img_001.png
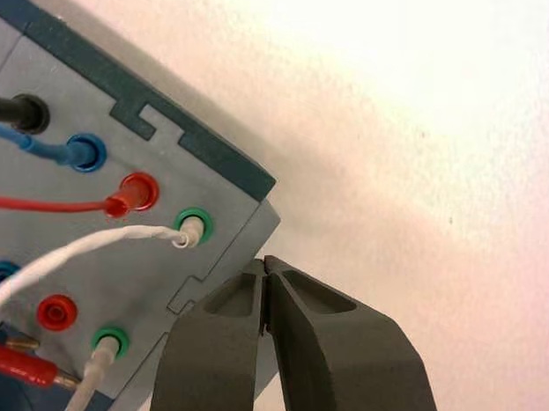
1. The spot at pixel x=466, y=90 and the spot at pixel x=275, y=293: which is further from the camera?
spot at pixel x=466, y=90
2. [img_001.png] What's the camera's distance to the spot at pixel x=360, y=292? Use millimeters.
233
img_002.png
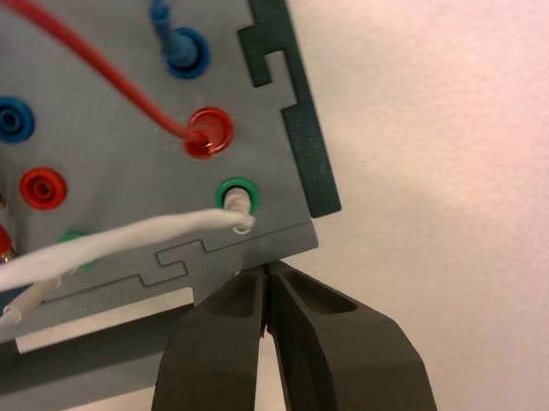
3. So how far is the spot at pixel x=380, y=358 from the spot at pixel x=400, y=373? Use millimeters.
4
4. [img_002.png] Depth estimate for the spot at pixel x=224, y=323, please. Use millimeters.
82
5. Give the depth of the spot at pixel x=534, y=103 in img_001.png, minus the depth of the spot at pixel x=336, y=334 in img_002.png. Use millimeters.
143
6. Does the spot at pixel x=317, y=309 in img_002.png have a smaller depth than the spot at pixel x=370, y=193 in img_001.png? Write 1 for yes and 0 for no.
1
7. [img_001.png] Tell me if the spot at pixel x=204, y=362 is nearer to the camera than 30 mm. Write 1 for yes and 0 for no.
0
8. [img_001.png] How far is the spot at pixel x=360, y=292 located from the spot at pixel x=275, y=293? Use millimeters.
133
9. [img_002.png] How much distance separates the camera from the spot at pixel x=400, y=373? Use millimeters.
73
